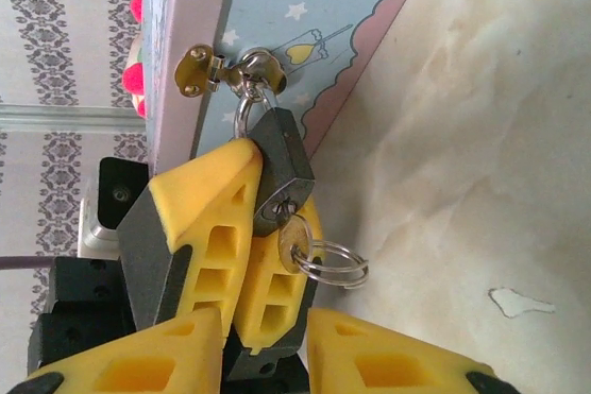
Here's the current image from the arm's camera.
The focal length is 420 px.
Operator: Robot self-check: advance 0.69 inches in gripper direction; still short of the padlock at (287, 180)? (Y/N)
Robot: Y
Operator: In the picture from the camera on the wrist, what's the up/down difference between the padlock at (287, 180) and the gripper's direction line (inches)?
Robot: Just 0.7 inches up.
